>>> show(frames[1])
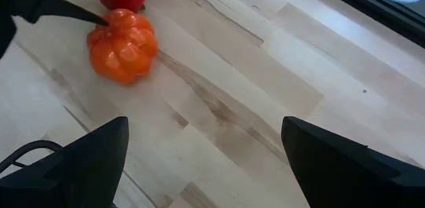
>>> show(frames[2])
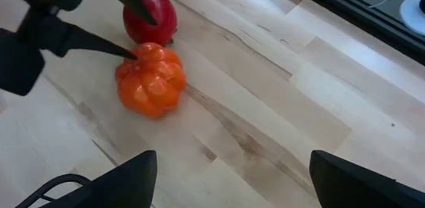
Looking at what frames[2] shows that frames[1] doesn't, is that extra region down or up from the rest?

up

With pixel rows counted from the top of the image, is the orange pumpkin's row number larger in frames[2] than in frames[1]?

yes

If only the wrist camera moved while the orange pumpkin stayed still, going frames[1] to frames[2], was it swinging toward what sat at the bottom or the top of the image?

the top

